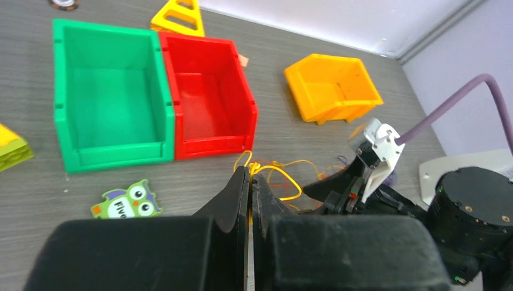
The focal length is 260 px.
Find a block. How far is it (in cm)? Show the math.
Pixel: (176, 18)
Edge pixels: (152, 18), (201, 18)
Apparent size = 201 − 152 = 49 px
Actual size ≈ 9.2 cm
Depth = focal length × actual size ÷ apparent size = 260 × 9.2 ÷ 49 = 48.8 cm
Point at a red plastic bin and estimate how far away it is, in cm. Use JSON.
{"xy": [216, 111], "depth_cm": 44.8}
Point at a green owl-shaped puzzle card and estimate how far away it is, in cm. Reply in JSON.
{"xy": [129, 203], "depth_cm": 31.5}
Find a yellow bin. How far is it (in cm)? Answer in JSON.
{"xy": [336, 93], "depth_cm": 61.6}
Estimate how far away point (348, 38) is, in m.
0.75
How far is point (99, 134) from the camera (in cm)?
35.0
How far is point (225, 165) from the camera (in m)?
0.41
